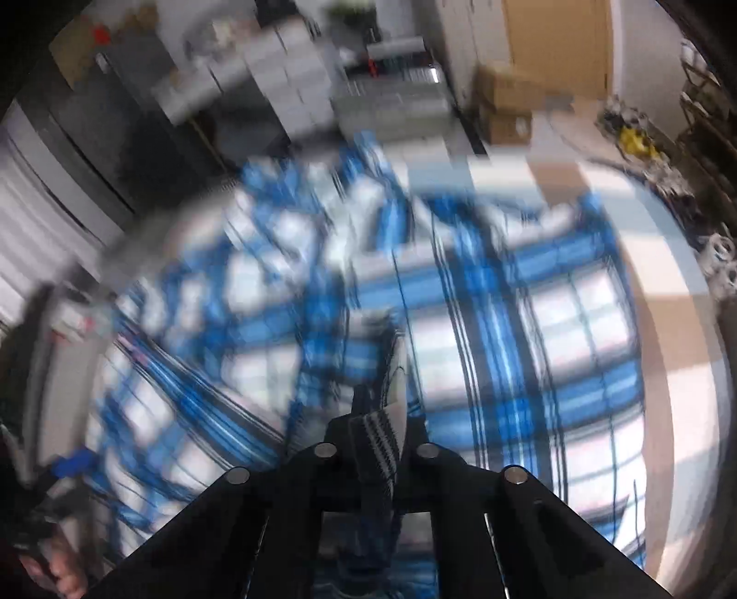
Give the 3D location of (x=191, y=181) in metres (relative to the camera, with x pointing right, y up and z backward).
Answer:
(-1.157, 0.847, -1.348)

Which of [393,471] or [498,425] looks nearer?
[393,471]

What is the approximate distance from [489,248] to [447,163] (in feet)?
0.423

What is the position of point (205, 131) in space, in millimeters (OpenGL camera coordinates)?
(-997, 1083, -1162)

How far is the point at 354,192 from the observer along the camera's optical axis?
0.236 m

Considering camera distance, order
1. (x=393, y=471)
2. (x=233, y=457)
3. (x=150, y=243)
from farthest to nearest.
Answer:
(x=150, y=243), (x=233, y=457), (x=393, y=471)

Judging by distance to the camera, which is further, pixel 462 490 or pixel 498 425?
pixel 498 425

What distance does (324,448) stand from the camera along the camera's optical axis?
8.1 centimetres

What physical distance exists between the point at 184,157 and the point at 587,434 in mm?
1935

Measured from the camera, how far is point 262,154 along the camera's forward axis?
127.6cm

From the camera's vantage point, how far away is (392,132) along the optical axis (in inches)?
37.04

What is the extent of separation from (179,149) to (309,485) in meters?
1.867

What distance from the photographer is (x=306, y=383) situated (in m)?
0.162

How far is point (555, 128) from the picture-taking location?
2.994 ft

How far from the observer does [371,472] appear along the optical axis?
7.4cm

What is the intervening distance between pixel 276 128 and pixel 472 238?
1499 mm

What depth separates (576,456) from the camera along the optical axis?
0.331 feet
